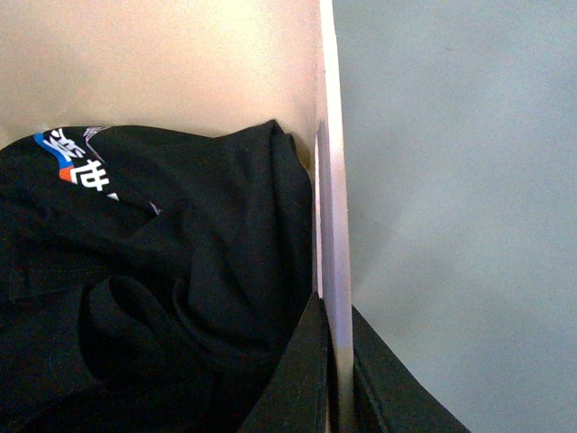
Question: am i right that the surface at column 86, row 158 is further from camera than the surface at column 178, row 16
Reply YES or NO.
Answer: YES

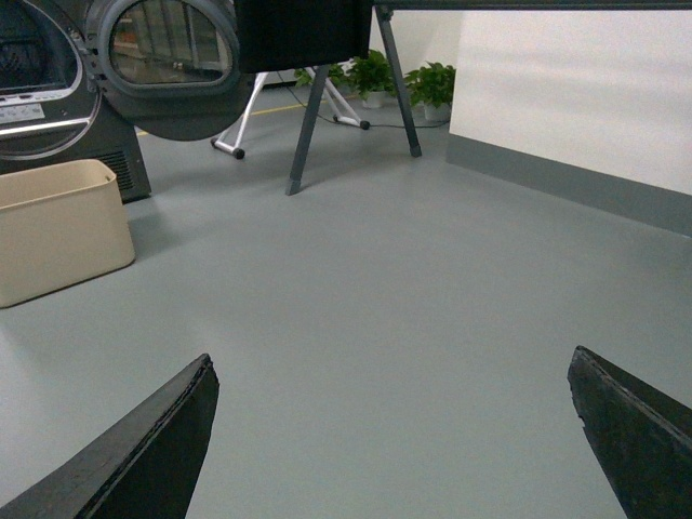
Question: am i right that the surface at column 638, row 422 is further from camera than the surface at column 104, row 26
Reply YES or NO.
Answer: NO

